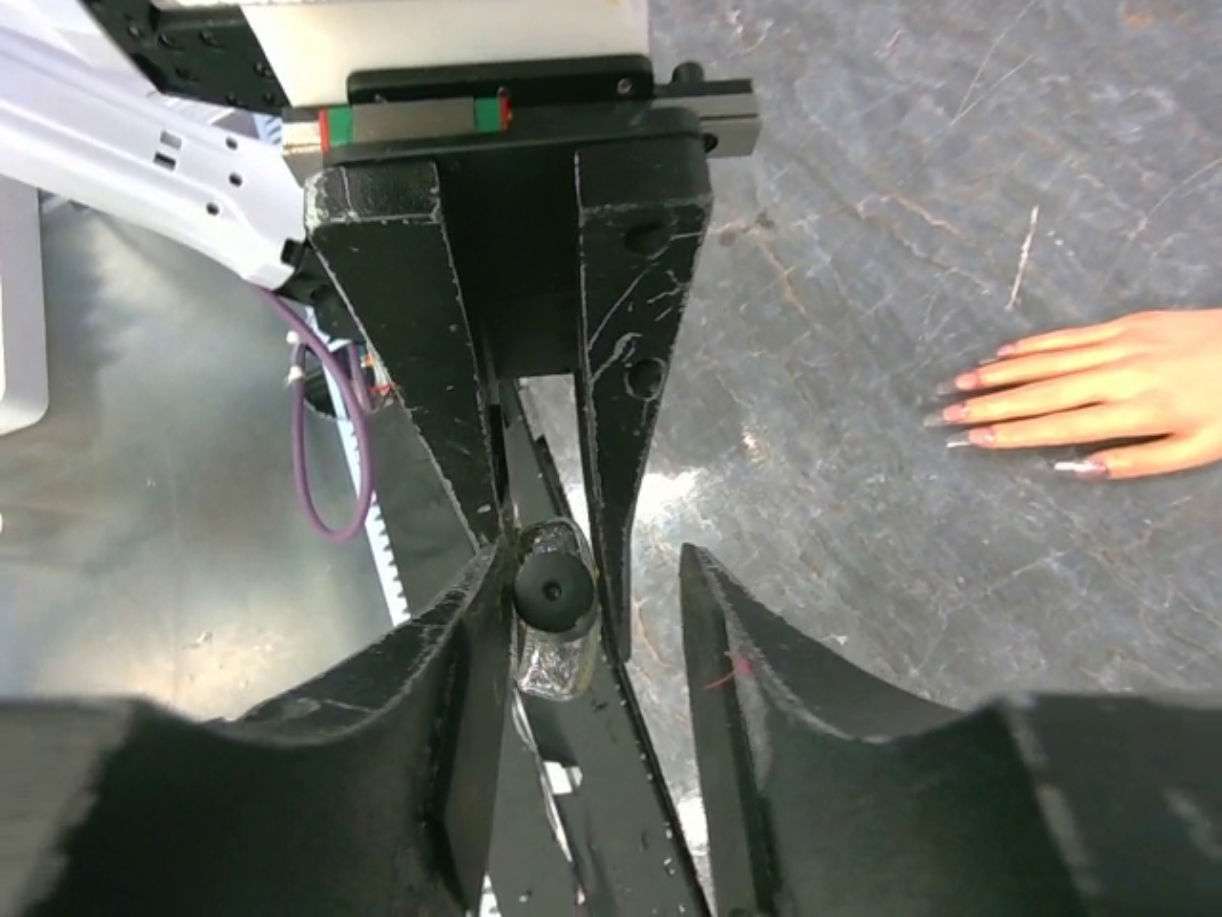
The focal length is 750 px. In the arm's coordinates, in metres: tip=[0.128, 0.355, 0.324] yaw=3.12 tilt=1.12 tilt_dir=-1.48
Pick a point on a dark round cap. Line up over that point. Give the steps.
Dark round cap: at (554, 583)
Where the gripper would land: (617, 573)
Gap right in the picture ≈ -0.011 m
Gap up in the picture ≈ -0.003 m
Picture right, in the arm's axes = (cos(yaw), sin(yaw)) = (cos(3.12), sin(3.12)) = (-1.000, 0.022)
Picture up, in the arm's axes = (-sin(yaw), cos(yaw)) = (-0.022, -1.000)
Move = gap right × picture right + gap up × picture up = -0.011 × (-1.000, 0.022) + (-0.003) × (-0.022, -1.000) = (0.011, 0.003) m
New position = tip + move = (0.128, 0.355) + (0.011, 0.003) = (0.139, 0.358) m
Distance to move = √(0.011² + 0.003²) = 0.011 m
Lined up before the move (within 0.02 m)? 0.011 < 0.02, so yes
